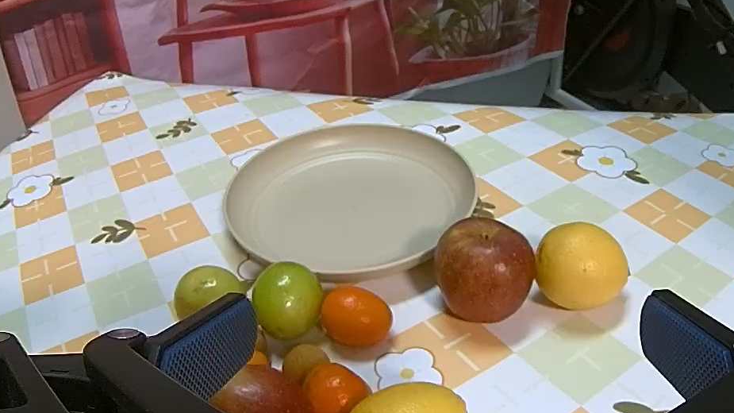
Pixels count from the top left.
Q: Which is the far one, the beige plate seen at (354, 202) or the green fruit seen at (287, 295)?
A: The beige plate is further away.
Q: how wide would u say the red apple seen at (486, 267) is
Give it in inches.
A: Looks like 2.4 in.
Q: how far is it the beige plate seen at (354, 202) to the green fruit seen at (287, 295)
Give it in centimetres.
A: Roughly 14.6 cm.
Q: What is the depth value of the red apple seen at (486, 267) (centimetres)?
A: Maybe 34.6 cm.
